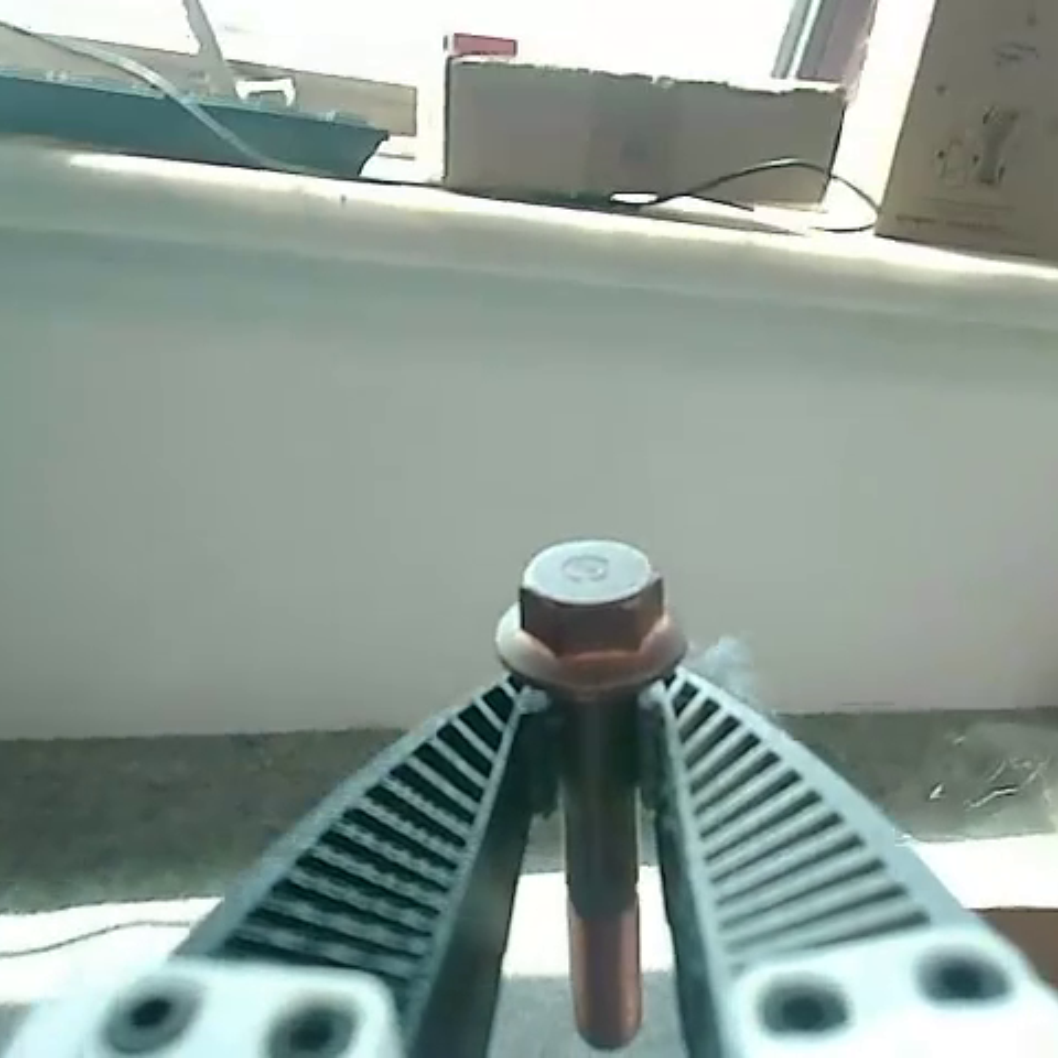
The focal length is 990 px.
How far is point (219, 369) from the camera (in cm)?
44.5
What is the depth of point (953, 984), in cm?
7.5
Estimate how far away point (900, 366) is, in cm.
52.0
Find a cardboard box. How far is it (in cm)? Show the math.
Position in the image: (536, 131)
Opposite edges: (445, 122), (834, 153)
Apparent span = √((834 − 445)² + (153 − 122)²) = 390 px
Real span ≈ 18.8 cm
Depth = focal length × real span ÷ apparent span = 990 × 18.8 ÷ 390 = 47.7 cm
